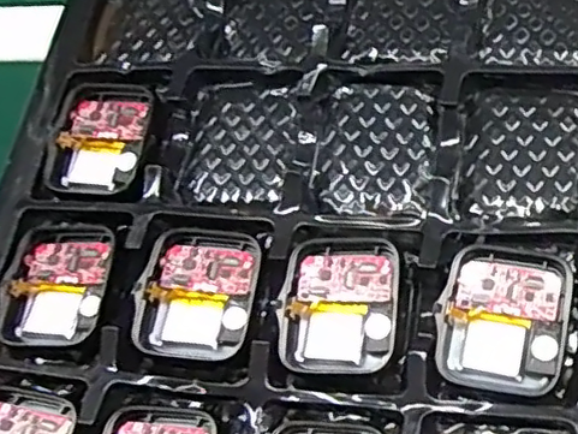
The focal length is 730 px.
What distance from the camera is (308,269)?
233 millimetres

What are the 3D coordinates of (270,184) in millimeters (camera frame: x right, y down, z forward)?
(-5, -11, 258)

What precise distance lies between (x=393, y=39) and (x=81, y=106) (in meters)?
0.117

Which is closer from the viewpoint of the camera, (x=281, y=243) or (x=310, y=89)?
(x=281, y=243)

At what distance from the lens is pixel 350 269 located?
0.228 metres

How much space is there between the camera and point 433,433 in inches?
8.09

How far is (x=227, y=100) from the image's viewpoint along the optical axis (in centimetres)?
27.7

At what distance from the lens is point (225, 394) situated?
230 millimetres

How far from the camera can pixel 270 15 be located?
28.9 cm

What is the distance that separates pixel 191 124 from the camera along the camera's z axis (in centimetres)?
27.9

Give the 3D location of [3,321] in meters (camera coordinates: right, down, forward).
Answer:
(-0.091, 0.036, 0.265)

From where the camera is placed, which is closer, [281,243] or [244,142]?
[281,243]

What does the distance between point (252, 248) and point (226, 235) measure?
0.036ft

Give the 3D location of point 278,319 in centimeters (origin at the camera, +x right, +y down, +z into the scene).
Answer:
(-0.3, 3.2, 22.8)

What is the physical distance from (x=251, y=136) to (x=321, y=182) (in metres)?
0.032

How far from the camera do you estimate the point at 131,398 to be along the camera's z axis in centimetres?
23.6

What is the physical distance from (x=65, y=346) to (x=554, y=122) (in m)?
0.174

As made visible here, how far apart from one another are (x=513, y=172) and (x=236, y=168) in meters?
0.096

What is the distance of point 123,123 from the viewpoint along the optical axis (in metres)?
0.286

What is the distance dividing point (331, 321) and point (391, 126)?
0.071m
